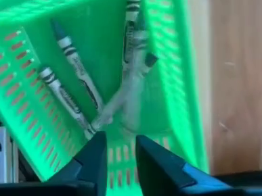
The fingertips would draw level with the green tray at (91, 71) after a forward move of 7.6 centimeters.
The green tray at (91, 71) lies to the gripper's left.
